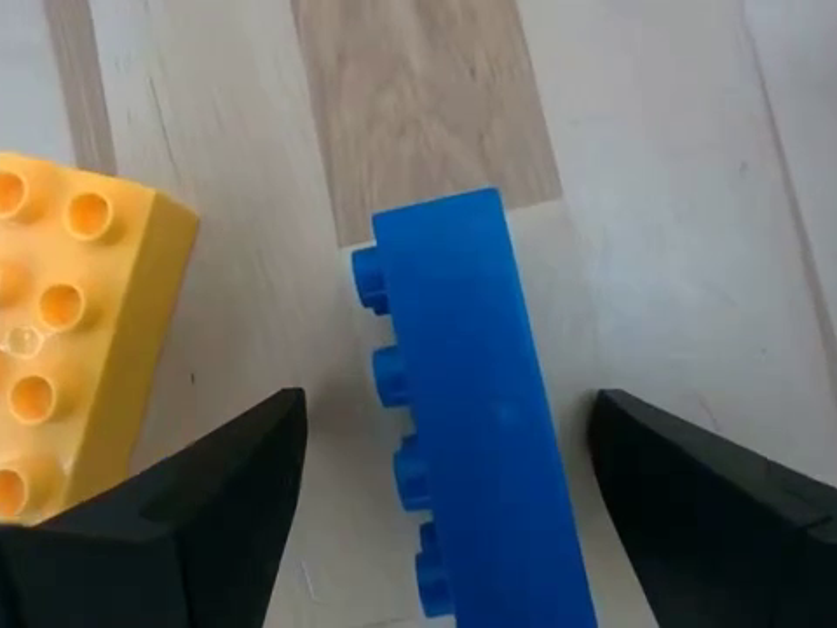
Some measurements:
Would the NumPy slice img[:, :img.shape[1] // 2] include the yellow block at (67, 278)?
yes
A person stands across from the camera looking straight at it. To that person, is the yellow block at (67, 278) on the left or right side of the blue block at (478, 459)?
right
